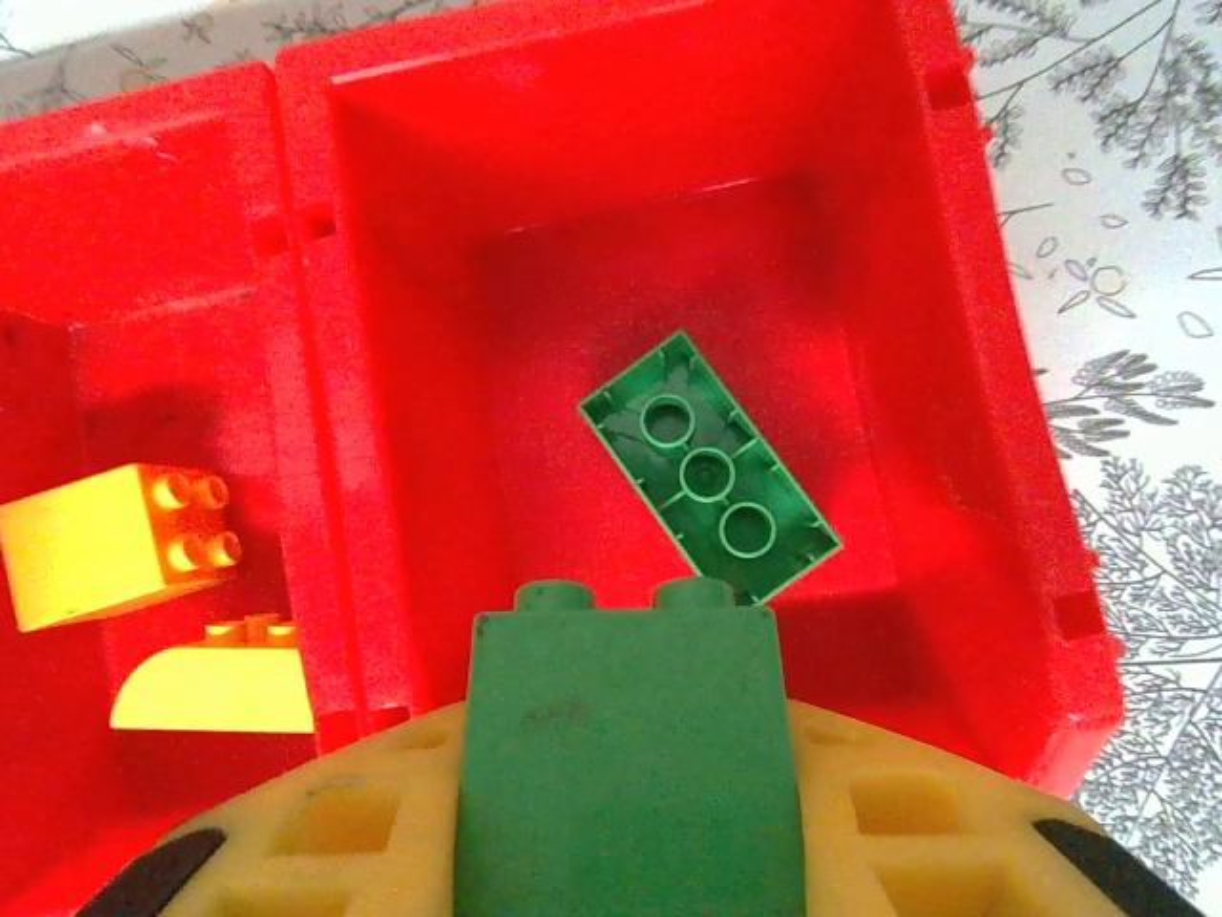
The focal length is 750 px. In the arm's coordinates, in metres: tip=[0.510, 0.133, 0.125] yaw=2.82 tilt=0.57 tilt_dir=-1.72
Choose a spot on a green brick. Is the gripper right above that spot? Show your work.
Green brick: at (631, 782)
Where the gripper would land: (626, 742)
Offset right in the picture ≈ 0.003 m
Offset up in the picture ≈ 0.005 m (measured in the arm's xy plane; from this camera angle, the point appears below the landing spot)
Picture right, in the arm's axes = (cos(yaw), sin(yaw)) = (cos(2.82), sin(2.82)) = (-0.949, 0.316)
Picture up, in the arm's axes = (-sin(yaw), cos(yaw)) = (-0.316, -0.949)
Move = offset right · picture right + offset up · picture up = 0.003 · (-0.949, 0.316) + 0.005 · (-0.316, -0.949) = (-0.004, -0.004) m
Goal = tip + move = (0.510, 0.133) + (-0.004, -0.004) = (0.506, 0.129) m
Length of the move = √((-0.004)² + (-0.004)²) = 0.006 m
Lined up (within 0.02 m)? 0.006 < 0.02, so yes
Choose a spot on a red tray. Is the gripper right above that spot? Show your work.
Red tray: at (541, 186)
Where the gripper would land: (626, 742)
Offset right in the picture ≈ -0.026 m
Offset up in the picture ≈ 0.114 m
Picture right, in the arm's axes = (cos(yaw), sin(yaw)) = (cos(2.82), sin(2.82)) = (-0.949, 0.316)
Picture up, in the arm's axes = (-sin(yaw), cos(yaw)) = (-0.316, -0.949)
Move = offset right · picture right + offset up · picture up = -0.026 · (-0.949, 0.316) + 0.114 · (-0.316, -0.949) = (-0.011, -0.116) m
Goal = tip + move = (0.510, 0.133) + (-0.011, -0.116) = (0.499, 0.017) m
Length of the move = √((-0.011)² + (-0.116)²) = 0.117 m
Lined up (within 0.02 m)? 0.117 ≥ 0.02, so no
